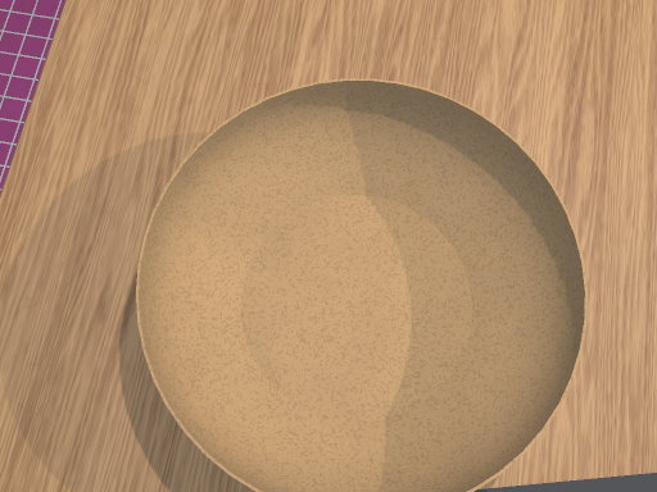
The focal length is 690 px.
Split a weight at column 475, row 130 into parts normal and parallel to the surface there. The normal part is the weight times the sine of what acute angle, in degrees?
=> 9°
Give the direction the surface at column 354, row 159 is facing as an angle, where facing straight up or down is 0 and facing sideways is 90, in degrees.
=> 37°
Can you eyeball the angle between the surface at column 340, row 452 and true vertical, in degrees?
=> 54°
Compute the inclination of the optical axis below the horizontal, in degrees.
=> 74°
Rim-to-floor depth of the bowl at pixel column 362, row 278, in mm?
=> 62 mm
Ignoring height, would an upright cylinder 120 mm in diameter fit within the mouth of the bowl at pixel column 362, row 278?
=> yes
